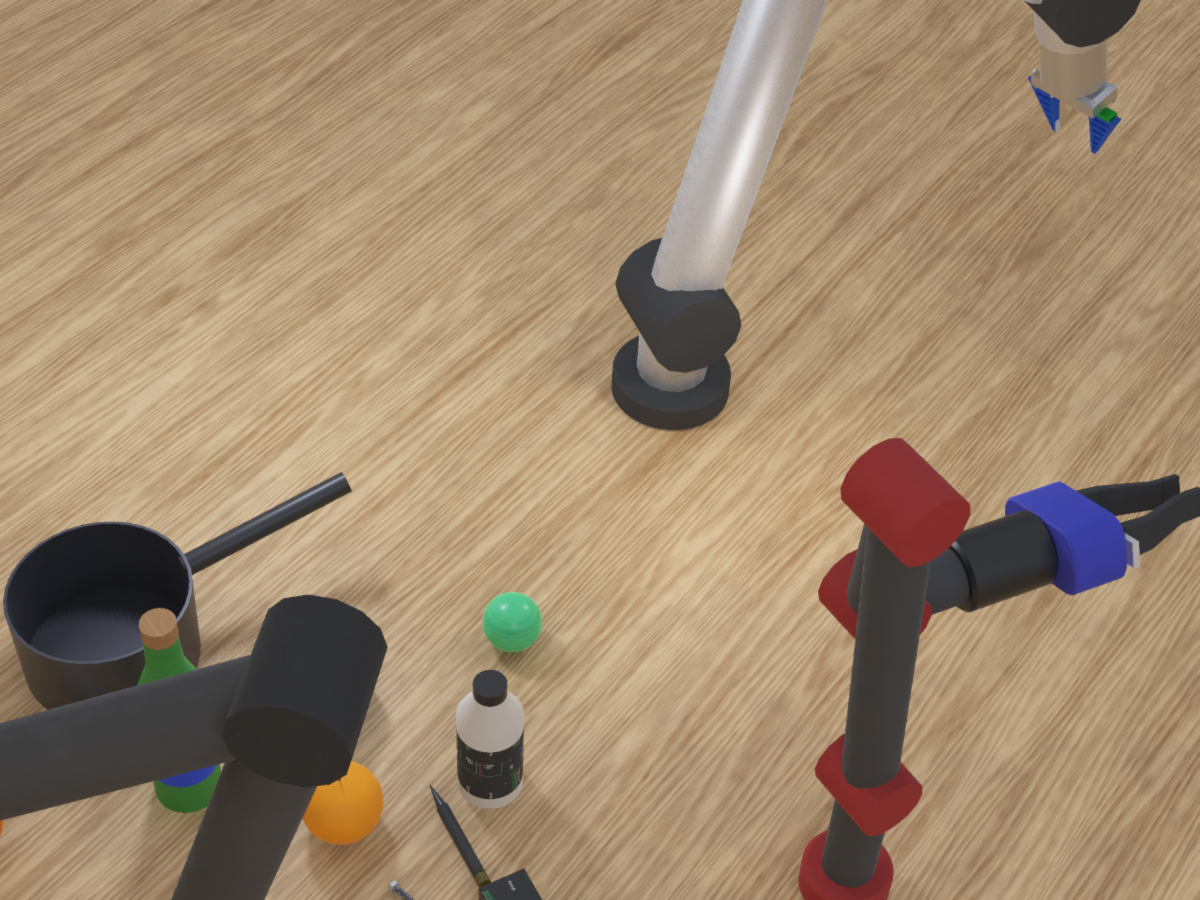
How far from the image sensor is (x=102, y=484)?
2008 mm

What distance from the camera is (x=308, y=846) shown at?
171.9cm

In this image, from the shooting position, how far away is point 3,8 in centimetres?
259.7

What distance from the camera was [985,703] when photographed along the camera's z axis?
1858 mm

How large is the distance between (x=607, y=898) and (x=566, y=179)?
3.289 ft

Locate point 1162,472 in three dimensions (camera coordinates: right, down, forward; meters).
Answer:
(0.599, 0.024, 2.081)

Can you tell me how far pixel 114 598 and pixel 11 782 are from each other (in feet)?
2.478

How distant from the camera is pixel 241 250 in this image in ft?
7.459

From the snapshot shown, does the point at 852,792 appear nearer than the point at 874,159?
Yes

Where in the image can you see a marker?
[460, 840]

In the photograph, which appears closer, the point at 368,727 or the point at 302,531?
the point at 368,727

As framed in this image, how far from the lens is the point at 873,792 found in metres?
1.560

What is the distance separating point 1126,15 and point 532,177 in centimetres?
77.0

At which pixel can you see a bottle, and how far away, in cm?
(490, 742), 168.1 cm

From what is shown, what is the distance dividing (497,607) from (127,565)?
0.363m

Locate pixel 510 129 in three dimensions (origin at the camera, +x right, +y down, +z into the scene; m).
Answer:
(-0.113, -0.403, 2.456)

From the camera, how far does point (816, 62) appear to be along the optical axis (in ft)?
8.481

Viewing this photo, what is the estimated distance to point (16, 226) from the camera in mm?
2287

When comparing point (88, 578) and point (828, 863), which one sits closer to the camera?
point (828, 863)
